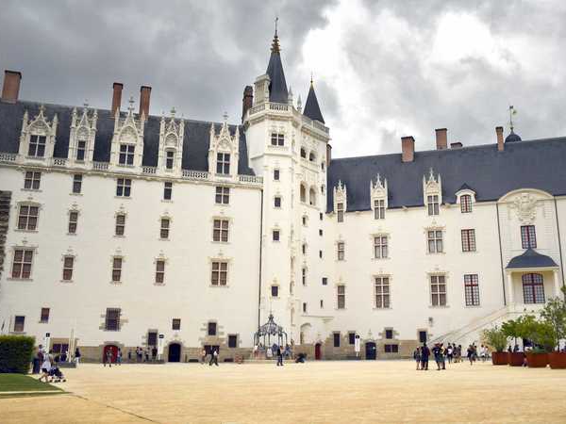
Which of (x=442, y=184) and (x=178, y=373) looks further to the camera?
(x=442, y=184)

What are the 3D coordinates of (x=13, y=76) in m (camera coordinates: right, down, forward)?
(-21.73, -10.94, 46.10)

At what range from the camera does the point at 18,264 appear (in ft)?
131

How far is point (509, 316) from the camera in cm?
4065

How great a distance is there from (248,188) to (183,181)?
5277 mm

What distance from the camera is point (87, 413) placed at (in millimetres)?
10465

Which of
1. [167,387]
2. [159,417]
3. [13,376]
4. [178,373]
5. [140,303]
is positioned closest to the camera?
[159,417]

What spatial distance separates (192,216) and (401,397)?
32921 millimetres

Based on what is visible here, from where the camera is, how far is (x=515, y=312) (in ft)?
133

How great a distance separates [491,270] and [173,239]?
25.4 metres

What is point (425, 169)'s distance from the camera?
165 feet

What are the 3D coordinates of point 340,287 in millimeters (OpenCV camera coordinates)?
(5031, 6680, 48748)

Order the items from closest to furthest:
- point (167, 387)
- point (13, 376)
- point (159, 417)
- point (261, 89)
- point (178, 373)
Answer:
point (159, 417)
point (167, 387)
point (13, 376)
point (178, 373)
point (261, 89)

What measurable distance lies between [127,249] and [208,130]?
13.1 m

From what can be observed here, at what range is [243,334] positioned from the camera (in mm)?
42919

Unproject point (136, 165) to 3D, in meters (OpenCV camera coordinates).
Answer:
(-11.30, -3.61, 43.58)

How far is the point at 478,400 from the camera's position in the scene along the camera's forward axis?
11.4 meters

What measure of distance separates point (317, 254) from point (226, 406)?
3717 cm

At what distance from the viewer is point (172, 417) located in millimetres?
9645

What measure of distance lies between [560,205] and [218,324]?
2860 cm

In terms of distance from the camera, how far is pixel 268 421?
896cm

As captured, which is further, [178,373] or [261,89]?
[261,89]

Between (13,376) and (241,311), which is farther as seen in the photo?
(241,311)
